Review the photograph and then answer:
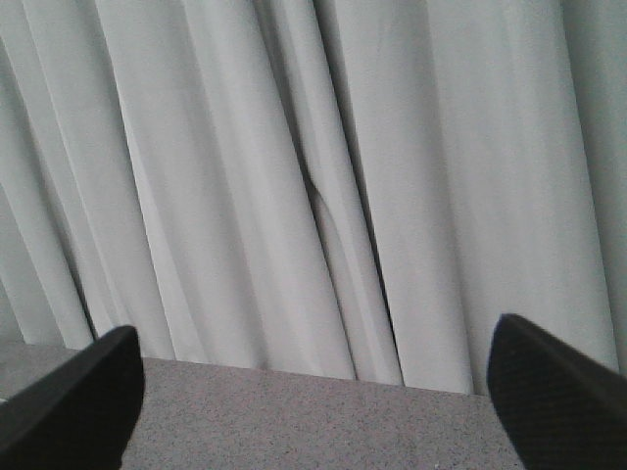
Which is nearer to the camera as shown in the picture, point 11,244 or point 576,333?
point 576,333

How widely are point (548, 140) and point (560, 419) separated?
1.542 feet

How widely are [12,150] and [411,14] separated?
2.574 ft

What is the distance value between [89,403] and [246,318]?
0.726 meters

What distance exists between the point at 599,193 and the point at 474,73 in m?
0.187

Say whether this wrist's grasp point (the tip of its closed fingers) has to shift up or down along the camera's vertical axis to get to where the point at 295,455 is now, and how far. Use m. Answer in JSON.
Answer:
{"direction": "down", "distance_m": 0.250}

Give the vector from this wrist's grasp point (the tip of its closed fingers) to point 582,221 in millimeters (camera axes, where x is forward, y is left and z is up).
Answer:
(395, -280, 35)

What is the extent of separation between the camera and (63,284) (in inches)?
39.13

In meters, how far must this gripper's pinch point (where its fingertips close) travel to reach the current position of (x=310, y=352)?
0.652

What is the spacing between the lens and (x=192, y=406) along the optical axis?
740 millimetres

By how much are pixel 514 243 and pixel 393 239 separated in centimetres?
14.4

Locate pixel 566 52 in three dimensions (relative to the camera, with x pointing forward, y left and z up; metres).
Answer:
(0.485, -0.250, 0.173)

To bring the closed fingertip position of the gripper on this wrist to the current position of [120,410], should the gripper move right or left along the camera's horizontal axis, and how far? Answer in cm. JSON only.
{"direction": "left", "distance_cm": 4.3}

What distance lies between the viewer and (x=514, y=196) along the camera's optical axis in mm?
557

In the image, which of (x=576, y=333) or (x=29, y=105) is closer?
(x=576, y=333)

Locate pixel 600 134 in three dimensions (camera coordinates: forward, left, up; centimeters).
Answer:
(50.3, -29.4, 9.4)

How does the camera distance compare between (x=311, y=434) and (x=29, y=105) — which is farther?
(x=29, y=105)

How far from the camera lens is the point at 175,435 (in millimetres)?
680

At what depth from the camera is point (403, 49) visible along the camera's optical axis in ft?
1.816

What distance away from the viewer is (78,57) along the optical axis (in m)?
0.757

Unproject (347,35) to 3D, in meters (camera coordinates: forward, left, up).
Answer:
(0.565, -0.035, 0.222)

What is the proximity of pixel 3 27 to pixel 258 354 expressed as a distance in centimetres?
69.9

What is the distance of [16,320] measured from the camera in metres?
1.126

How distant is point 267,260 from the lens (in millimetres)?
753

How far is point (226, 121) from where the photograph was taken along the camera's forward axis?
70.5 centimetres

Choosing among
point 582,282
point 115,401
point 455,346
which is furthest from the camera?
point 455,346

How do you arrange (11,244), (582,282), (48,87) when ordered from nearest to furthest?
(582,282)
(48,87)
(11,244)
